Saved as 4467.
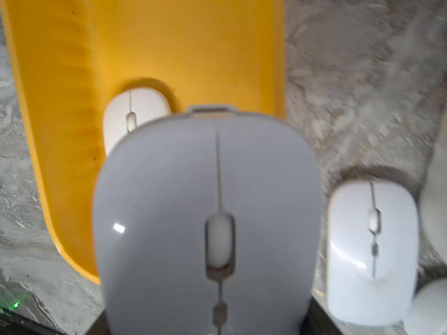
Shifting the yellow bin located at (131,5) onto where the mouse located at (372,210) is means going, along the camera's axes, 7 inches right, 6 inches down and 1 inch back.
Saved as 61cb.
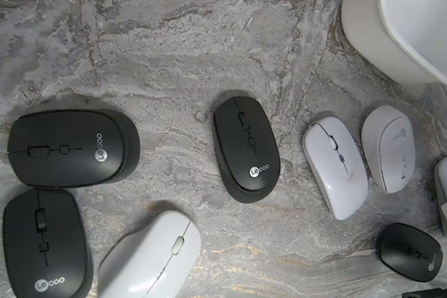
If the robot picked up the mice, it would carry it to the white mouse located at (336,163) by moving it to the right in the frame.
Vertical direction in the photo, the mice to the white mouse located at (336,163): up.
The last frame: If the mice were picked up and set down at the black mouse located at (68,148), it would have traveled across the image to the left.
